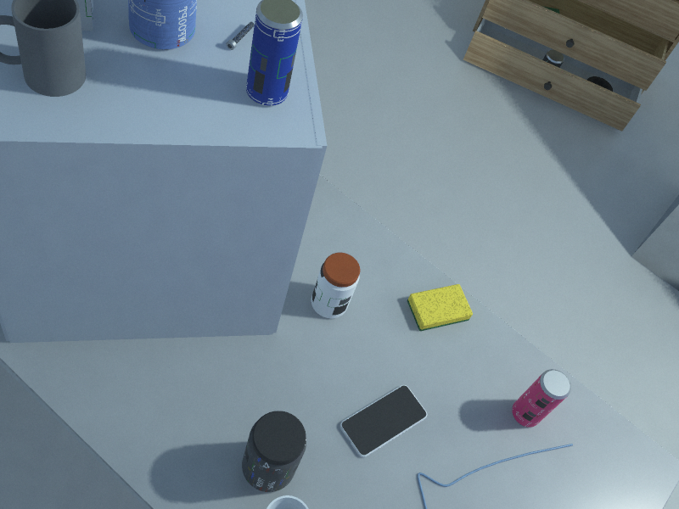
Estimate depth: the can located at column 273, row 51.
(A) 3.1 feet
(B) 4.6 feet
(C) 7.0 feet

A

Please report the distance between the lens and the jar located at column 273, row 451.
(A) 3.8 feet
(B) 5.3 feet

A

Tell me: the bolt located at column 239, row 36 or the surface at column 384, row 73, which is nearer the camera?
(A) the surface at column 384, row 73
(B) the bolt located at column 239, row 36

B

